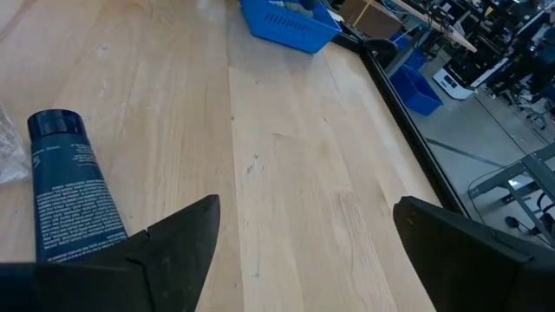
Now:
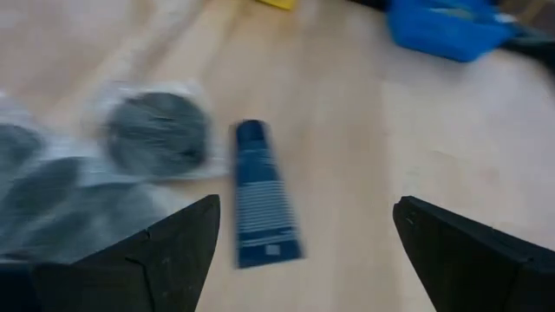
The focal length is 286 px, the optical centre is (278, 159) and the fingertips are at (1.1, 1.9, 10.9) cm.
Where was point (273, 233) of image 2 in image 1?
[93, 240]
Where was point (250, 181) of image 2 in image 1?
[57, 184]
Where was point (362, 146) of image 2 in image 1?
[207, 132]
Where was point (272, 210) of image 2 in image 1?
[91, 214]
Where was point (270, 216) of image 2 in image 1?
[88, 221]
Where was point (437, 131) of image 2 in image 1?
[280, 115]
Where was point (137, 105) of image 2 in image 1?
out of view
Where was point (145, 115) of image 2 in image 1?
out of view
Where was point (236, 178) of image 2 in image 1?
[33, 183]
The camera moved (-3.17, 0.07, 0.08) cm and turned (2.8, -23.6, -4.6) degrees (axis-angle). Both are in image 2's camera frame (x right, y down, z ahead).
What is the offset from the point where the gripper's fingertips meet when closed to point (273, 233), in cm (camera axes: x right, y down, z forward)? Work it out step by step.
Same point in image 1: (93, 240)
Lens distortion: small
Corrected for the turn = (93, 240) rotated by (-2.8, 23.6, 4.6) degrees = (225, 233)
Shift in x = 225 - 273 = -48 px
Pixels from centre = 225 - 278 = -53 px
Depth = (focal length * move right - pixels from centre * move ahead) / shift = (286 * (-3.17) - (-53) * 0.08) / (-48) = (-906.62 - (-4.24)) / (-48) = -902.38 / (-48) = 18.8 cm
Right of the camera = (x - centre x) * depth / focal length = (273 - 278) * 18.8 / 286 = -0.3 cm
Down from the camera = (y - centre y) * depth / focal length = (233 - 159) * 18.8 / 286 = 4.9 cm
Offset = (right, down, depth) - fingertips = (-0.3, 4.9, 18.8) - (1.1, 1.9, 10.9) = (-1.4, 3.0, 7.9) cm
If I closed now, would that point be between the fingertips? no
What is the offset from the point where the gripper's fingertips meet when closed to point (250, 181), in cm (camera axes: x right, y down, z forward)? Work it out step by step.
Same point in image 1: (57, 184)
Lens distortion: small
Corrected for the turn = (57, 184) rotated by (-2.8, 23.6, 4.6) degrees = (204, 182)
Shift in x = 204 - 250 = -46 px
Pixels from centre = 204 - 278 = -74 px
Depth = (focal length * move right - pixels from centre * move ahead) / shift = (286 * (-3.17) - (-74) * 0.08) / (-46) = (-906.62 - (-5.92)) / (-46) = -900.7 / (-46) = 19.6 cm
Right of the camera = (x - centre x) * depth / focal length = (250 - 278) * 19.6 / 286 = -1.9 cm
Down from the camera = (y - centre y) * depth / focal length = (181 - 159) * 19.6 / 286 = 1.5 cm
Offset = (right, down, depth) - fingertips = (-1.9, 1.5, 19.6) - (1.1, 1.9, 10.9) = (-3.0, -0.4, 8.7) cm
If I closed now, would that point be between the fingertips? no
